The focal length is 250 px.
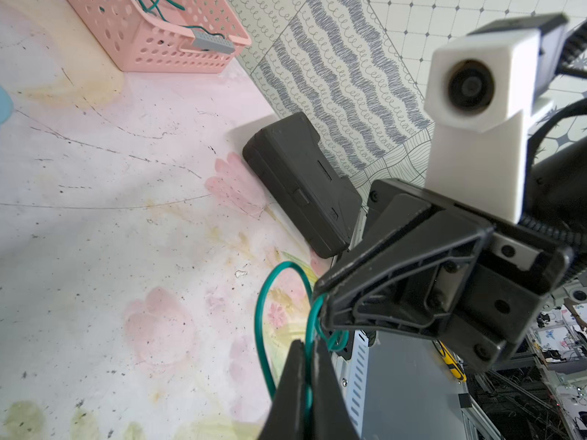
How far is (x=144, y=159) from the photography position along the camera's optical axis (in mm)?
285

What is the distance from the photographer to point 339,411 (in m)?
0.063

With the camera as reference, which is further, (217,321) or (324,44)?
(324,44)

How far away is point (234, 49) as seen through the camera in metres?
0.375

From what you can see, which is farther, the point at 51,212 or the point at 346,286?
the point at 51,212

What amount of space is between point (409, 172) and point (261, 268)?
45.9cm

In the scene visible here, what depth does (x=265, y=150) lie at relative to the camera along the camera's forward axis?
0.382 meters

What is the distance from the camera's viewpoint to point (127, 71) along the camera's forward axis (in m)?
0.315

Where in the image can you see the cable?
(259, 322)

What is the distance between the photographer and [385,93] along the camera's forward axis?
1.753 ft

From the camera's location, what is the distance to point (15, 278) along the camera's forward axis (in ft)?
0.596

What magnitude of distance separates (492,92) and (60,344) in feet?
0.946

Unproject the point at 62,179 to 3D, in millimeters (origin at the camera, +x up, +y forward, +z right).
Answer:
(33, 223, -198)

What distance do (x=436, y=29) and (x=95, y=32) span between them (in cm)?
54.4

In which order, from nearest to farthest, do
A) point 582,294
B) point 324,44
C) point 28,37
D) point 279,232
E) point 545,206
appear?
point 545,206, point 28,37, point 279,232, point 324,44, point 582,294

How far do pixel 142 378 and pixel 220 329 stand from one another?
75 millimetres

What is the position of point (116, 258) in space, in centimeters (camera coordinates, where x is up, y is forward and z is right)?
(-3.1, 22.8, -15.6)

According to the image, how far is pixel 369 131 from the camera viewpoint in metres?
0.587
